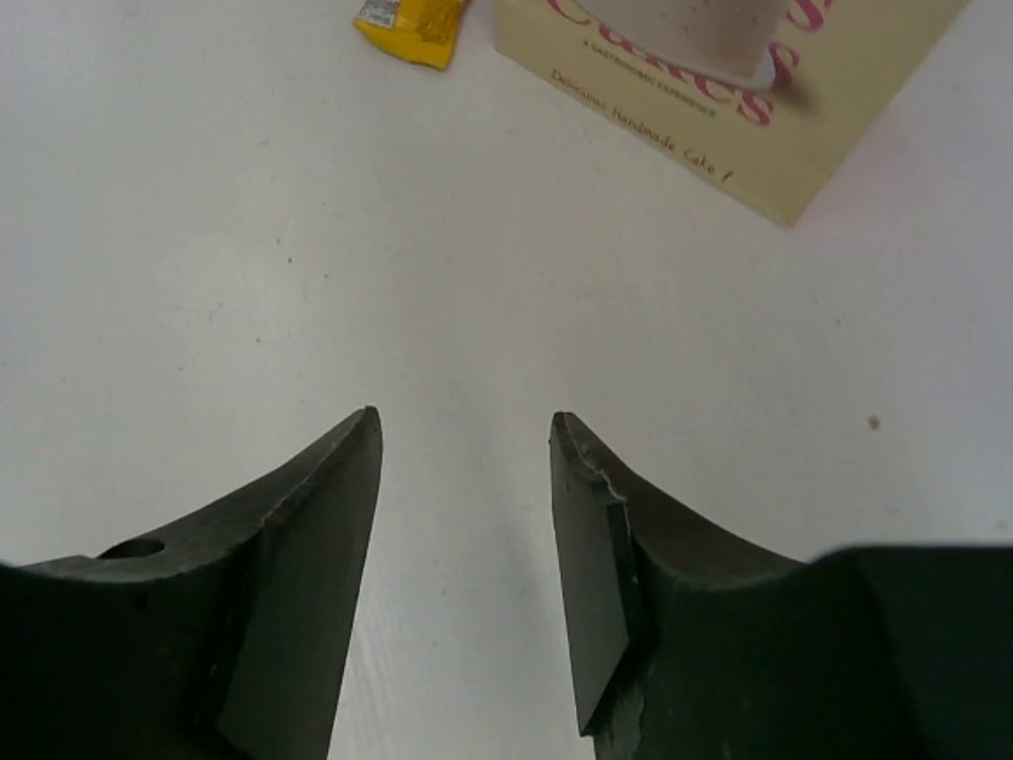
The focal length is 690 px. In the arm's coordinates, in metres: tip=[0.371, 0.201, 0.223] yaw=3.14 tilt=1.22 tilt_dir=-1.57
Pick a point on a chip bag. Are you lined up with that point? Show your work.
Chip bag: at (409, 18)
Going straight down, the gripper lands at: (487, 518)
Gap right in the picture ≈ -0.049 m
Gap up in the picture ≈ 0.296 m
Picture right, in the arm's axes = (cos(yaw), sin(yaw)) = (cos(3.14), sin(3.14)) = (-1.000, 0.002)
Picture up, in the arm's axes = (-sin(yaw), cos(yaw)) = (-0.002, -1.000)
Move = gap right · picture right + gap up · picture up = -0.049 · (-1.000, 0.002) + 0.296 · (-0.002, -1.000) = (0.048, -0.296) m
Goal = tip + move = (0.371, 0.201) + (0.048, -0.296) = (0.419, -0.095) m
Distance to move = √(0.048² + (-0.296)²) = 0.300 m
Lined up (within 0.02 m)? 0.300 ≥ 0.02, so no
